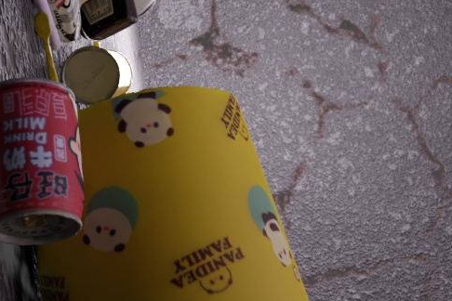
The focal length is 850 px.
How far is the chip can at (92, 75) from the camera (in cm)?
108.6
